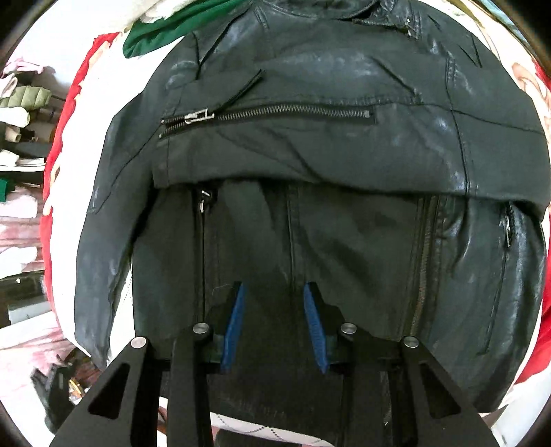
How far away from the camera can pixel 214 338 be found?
0.077 metres

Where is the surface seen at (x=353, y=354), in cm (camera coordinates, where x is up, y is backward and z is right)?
(-4.3, -6.4, 3.0)

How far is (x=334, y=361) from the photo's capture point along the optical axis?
0.214 ft

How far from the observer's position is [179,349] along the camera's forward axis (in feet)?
0.213

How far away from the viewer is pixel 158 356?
6.5cm

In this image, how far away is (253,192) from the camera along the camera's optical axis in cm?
18.6

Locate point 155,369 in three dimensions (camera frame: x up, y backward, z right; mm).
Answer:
(-54, -62, -46)

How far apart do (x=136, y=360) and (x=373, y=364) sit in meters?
0.086

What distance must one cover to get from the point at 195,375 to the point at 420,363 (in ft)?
0.268

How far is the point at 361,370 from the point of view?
0.056 meters

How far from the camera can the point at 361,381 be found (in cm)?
5.2

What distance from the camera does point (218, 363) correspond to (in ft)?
0.218

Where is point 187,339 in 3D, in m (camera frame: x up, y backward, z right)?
(-0.041, -0.070, -0.032)

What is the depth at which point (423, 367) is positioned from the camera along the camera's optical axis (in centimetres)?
5.3

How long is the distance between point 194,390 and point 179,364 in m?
0.013

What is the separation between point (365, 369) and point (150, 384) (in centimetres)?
7.6
